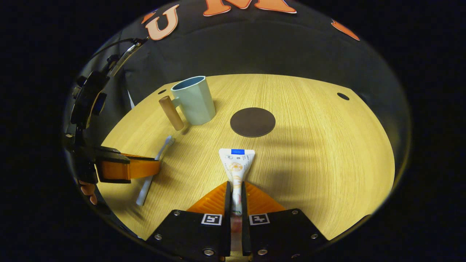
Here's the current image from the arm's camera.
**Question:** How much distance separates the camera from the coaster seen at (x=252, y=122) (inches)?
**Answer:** Approximately 8.8 in

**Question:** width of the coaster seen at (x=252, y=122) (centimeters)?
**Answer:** Approximately 8.9 cm

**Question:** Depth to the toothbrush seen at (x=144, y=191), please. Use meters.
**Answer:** Approximately 0.135 m

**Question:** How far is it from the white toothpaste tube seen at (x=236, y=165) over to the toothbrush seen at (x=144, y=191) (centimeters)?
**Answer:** Approximately 17.8 cm

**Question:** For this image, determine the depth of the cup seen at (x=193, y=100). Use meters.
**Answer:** Approximately 0.197 m

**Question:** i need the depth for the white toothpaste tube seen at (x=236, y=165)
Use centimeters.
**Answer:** Approximately 14.5 cm

